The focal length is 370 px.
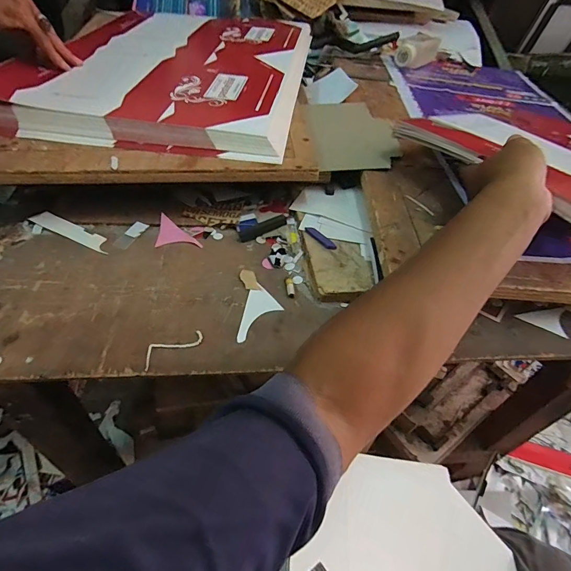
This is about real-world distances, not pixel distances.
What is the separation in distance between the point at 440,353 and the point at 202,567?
0.690ft

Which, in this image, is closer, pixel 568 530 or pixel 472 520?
pixel 472 520

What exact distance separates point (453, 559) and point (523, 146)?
0.45 m

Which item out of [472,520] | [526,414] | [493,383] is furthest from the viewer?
[493,383]

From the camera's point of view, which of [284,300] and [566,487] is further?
[566,487]

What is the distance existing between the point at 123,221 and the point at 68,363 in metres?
0.20

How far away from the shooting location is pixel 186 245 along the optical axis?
439mm

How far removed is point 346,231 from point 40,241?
360 millimetres

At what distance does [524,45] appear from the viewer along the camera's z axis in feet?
4.03

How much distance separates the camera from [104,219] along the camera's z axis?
462 mm

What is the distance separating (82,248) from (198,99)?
9.99 inches

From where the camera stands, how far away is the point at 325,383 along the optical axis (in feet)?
0.85

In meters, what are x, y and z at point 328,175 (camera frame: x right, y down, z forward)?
(0.057, -0.145, 0.484)

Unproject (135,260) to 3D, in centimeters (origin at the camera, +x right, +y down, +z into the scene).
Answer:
(-16.9, -2.9, 41.5)

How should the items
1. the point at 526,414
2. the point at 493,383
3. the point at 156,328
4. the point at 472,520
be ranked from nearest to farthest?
the point at 156,328
the point at 472,520
the point at 526,414
the point at 493,383

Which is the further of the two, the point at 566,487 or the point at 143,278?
the point at 566,487

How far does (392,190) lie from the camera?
451mm

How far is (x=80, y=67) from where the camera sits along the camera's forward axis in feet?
1.85

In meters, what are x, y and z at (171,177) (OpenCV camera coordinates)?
(-0.131, -0.124, 0.421)

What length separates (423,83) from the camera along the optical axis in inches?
29.29

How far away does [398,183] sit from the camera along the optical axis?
1.523ft

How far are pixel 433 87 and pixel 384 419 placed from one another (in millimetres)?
717

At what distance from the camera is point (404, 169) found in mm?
493
